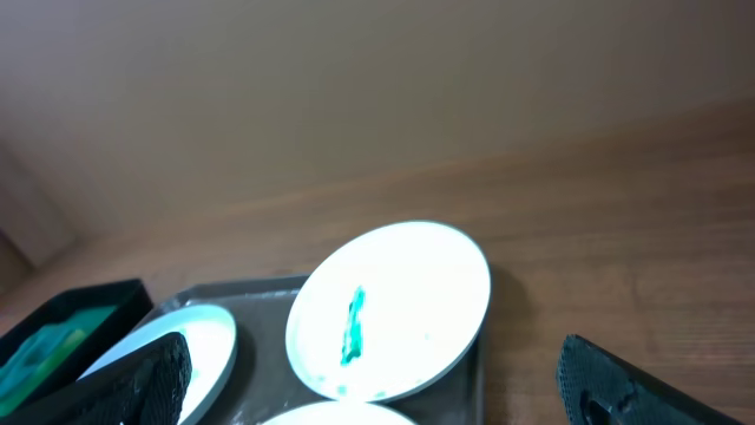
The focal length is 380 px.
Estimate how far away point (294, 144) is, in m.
0.647
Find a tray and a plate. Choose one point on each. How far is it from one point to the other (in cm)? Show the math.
Tray: at (263, 391), depth ~ 32.3 cm
Plate: at (389, 308), depth ~ 34.7 cm
Gap in the image plane ~ 12.6 cm
Depth gap = 34.7 - 32.3 = 2.4 cm
Total distance = sqrt(gap in the image plane**2 + depth gap**2) = sqrt(12.6**2 + 2.4**2) = 12.8 cm
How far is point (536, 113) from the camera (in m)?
0.533
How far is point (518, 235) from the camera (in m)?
0.396
